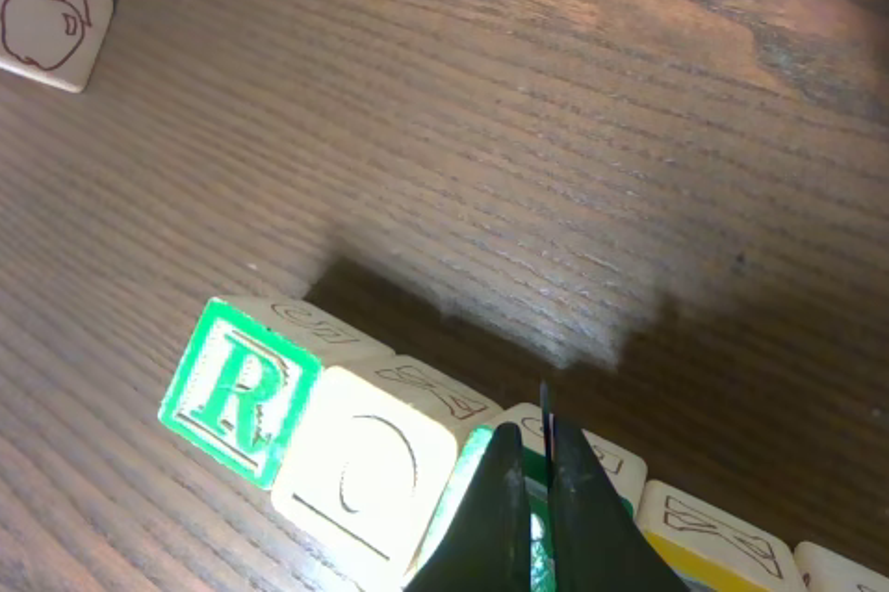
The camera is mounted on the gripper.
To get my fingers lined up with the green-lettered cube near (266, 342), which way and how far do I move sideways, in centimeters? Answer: Left 5.0 centimeters
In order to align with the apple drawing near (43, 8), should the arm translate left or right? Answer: Left
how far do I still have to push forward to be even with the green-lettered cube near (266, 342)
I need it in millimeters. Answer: 26 millimeters
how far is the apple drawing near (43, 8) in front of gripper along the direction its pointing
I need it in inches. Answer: 3.9 inches
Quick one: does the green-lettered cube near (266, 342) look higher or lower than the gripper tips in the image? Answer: Higher
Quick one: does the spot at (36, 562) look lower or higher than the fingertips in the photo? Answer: Lower
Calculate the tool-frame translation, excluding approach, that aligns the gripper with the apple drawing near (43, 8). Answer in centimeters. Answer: Left 12.8 centimeters and up 6.5 centimeters
